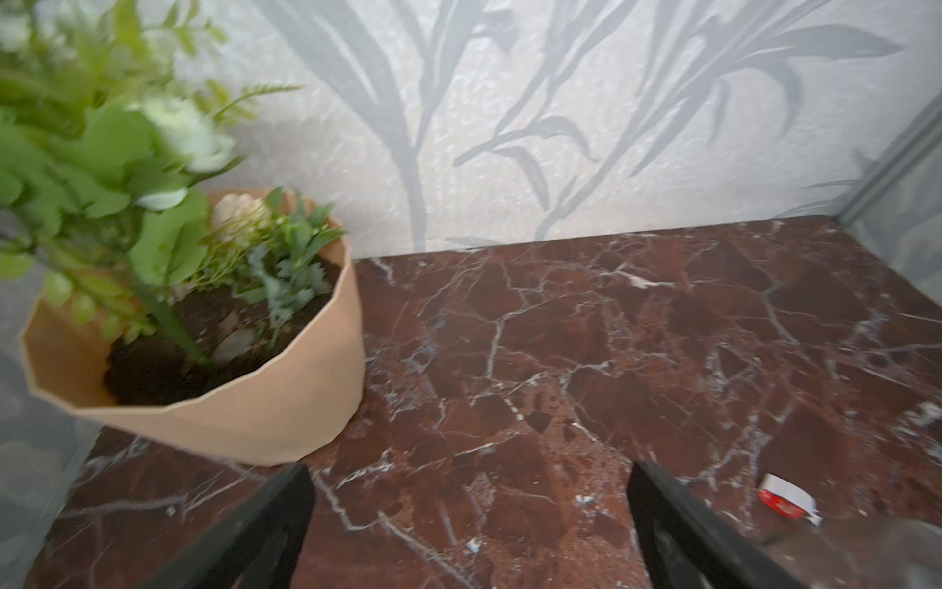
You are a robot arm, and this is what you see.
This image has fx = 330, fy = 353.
Is the flower pot at x=263, y=420 less than 10 centimetres away from the gripper tips or not?
(A) Yes
(B) No
=> (B)
